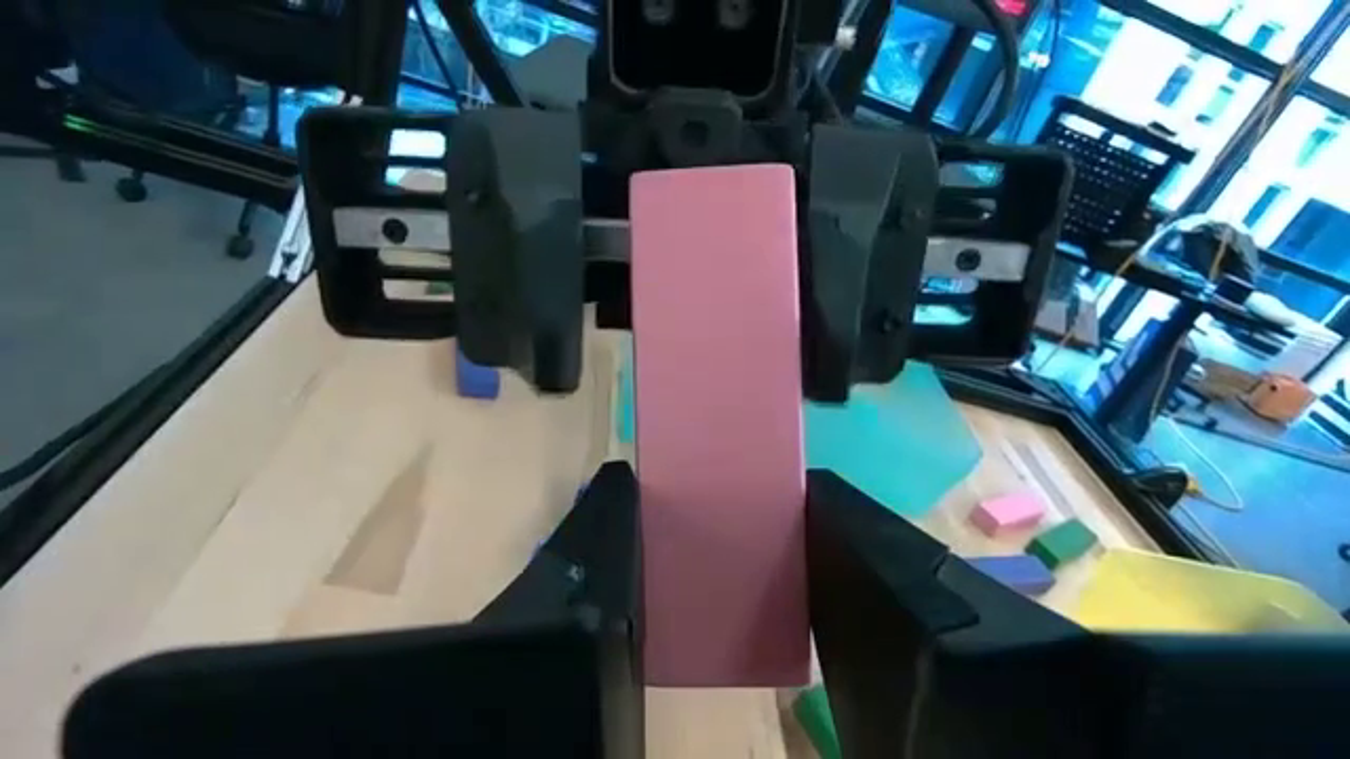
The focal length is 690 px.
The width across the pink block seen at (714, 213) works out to 2.4 centimetres.
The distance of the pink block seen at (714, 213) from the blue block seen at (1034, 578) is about 46.0 centimetres.
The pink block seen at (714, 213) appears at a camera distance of 10.2 centimetres.
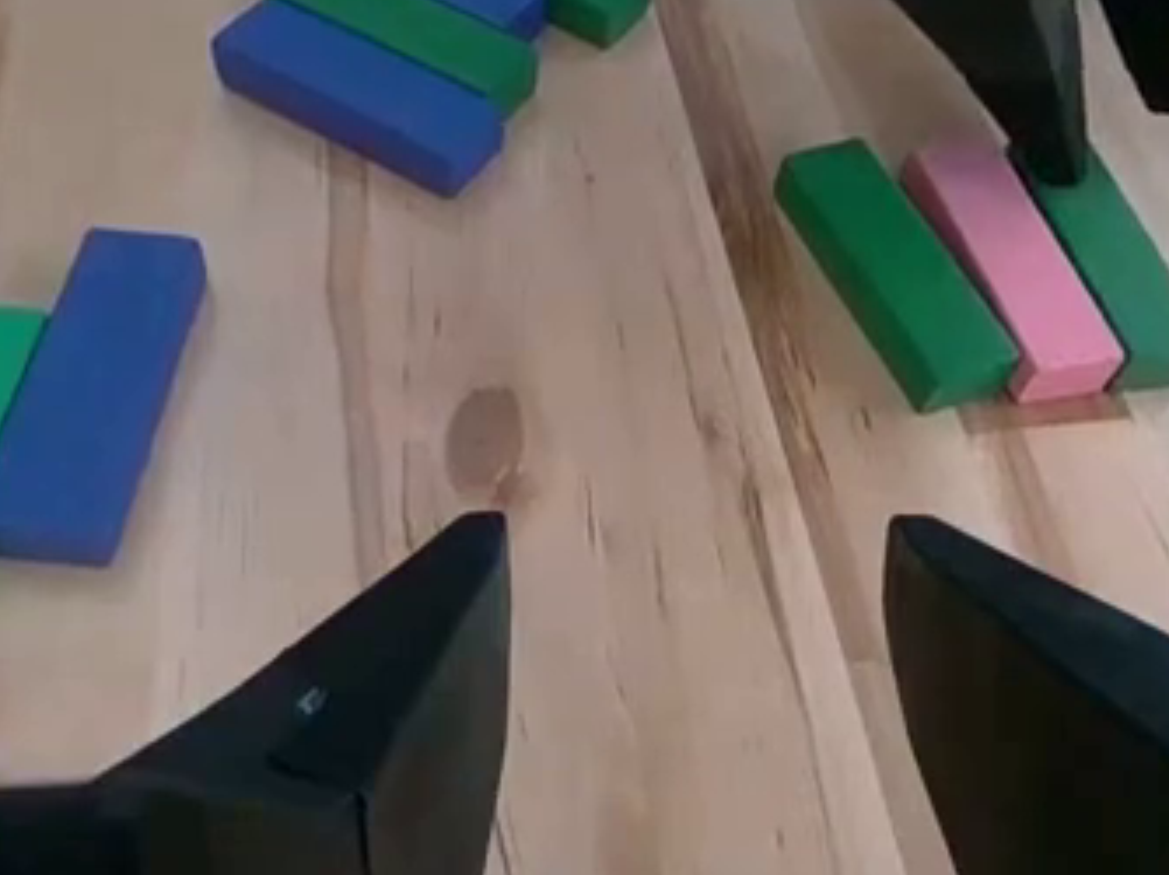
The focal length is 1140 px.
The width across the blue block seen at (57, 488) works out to 2.8 centimetres.
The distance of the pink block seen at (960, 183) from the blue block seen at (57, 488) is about 21.9 centimetres.
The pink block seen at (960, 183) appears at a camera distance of 29.0 centimetres.
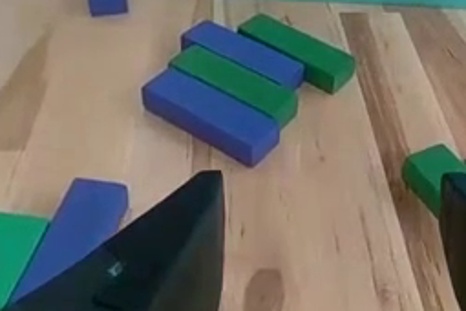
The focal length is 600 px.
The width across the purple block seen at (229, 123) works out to 2.7 centimetres.
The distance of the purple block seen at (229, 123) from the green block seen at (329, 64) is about 7.7 centimetres.
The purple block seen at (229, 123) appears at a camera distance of 30.4 centimetres.
